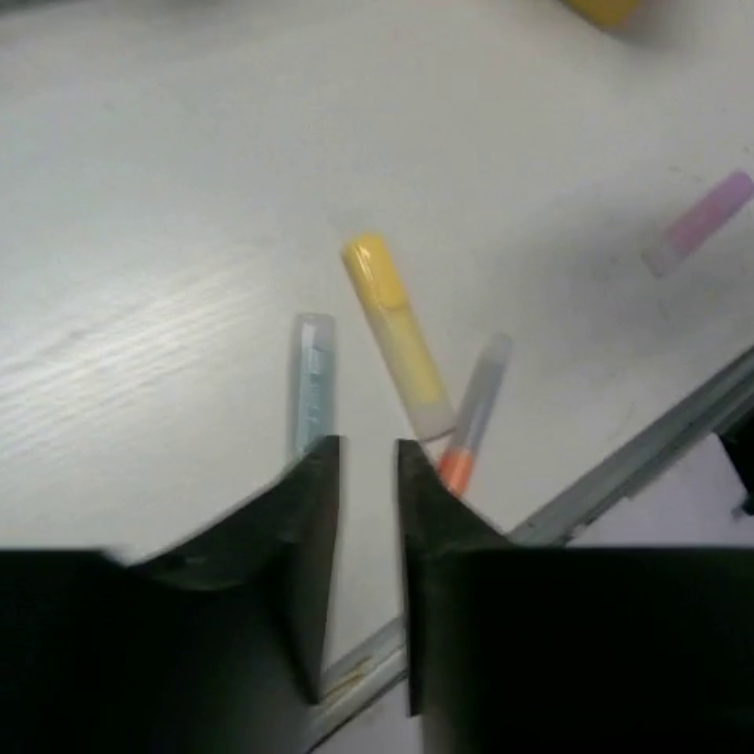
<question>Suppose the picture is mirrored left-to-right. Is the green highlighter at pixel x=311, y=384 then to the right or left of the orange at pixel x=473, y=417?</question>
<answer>right</answer>
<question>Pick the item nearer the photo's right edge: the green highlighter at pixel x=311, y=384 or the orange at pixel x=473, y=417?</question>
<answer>the orange</answer>
